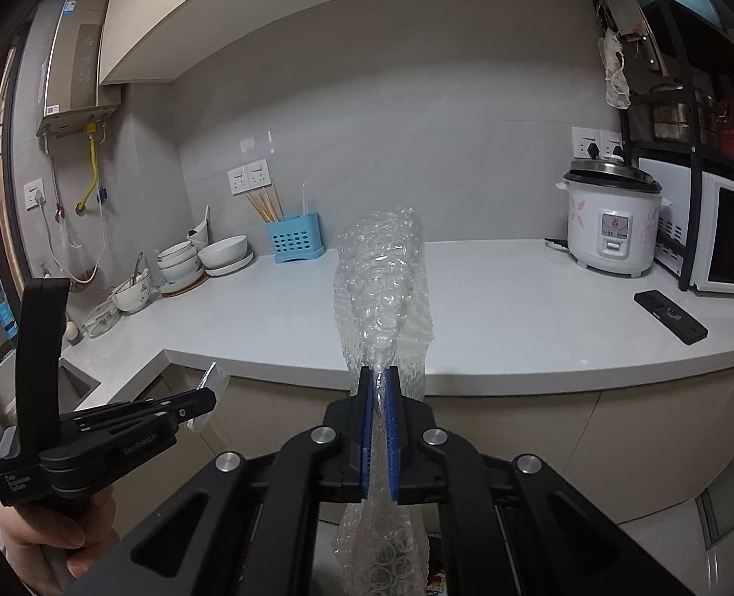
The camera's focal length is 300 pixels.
Is the countertop at <497, 296> out past 20 centimetres from the camera? Write 1 for yes and 0 for no.
Answer:
1
What's the range from the camera to the spot at pixel <273, 268>?
Answer:
88.2 centimetres
Looking from the camera, how much further away is the spot at pixel <361, 67> than the spot at pixel <372, 319>?
Answer:
49.9 centimetres
More than 40 centimetres between the camera and the bubble wrap sheet at <381, 287>? Write 1 for yes and 0 for no.
Answer:
0
